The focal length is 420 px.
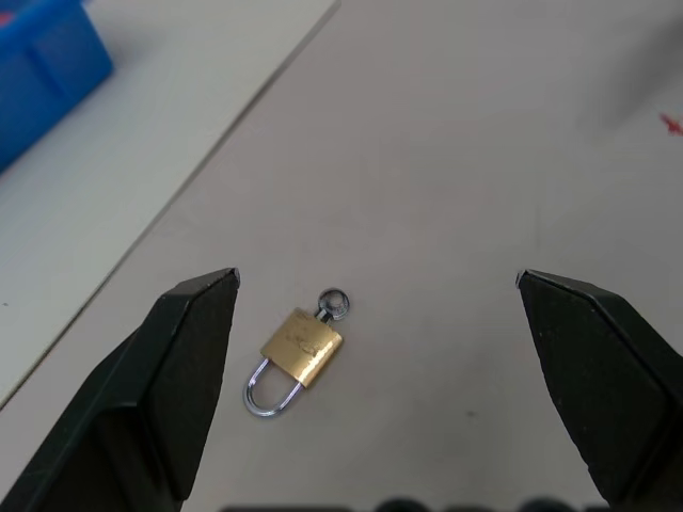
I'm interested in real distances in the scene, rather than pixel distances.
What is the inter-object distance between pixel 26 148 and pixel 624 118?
358mm

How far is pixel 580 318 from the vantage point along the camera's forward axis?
78 millimetres

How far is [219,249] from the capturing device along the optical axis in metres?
0.202

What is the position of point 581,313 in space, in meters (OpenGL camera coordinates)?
(0.045, -0.010, -0.078)

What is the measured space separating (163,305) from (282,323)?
102 mm

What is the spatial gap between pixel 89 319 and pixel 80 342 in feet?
0.038

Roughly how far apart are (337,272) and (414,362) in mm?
51

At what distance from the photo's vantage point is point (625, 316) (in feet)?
0.235

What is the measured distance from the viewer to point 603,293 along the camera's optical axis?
3.09 inches

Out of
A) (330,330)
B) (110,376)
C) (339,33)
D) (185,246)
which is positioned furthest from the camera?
(339,33)

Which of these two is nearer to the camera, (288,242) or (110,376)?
(110,376)

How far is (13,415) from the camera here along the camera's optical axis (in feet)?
0.580

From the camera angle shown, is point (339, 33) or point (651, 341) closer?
point (651, 341)

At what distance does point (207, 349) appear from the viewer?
7.8 cm

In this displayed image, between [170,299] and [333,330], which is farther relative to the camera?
[333,330]

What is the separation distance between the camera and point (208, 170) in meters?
0.233

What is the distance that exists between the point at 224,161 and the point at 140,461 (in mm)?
195

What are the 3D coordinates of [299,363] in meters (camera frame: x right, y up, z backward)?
(-0.016, -0.040, -0.159)

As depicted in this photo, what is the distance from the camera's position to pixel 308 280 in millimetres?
180

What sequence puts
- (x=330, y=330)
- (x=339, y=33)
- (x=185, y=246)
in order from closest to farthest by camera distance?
(x=330, y=330) < (x=185, y=246) < (x=339, y=33)

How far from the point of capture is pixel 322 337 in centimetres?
16.4

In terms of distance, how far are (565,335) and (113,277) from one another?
7.84 inches

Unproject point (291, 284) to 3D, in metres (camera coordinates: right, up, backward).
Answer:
(-0.022, -0.012, -0.181)
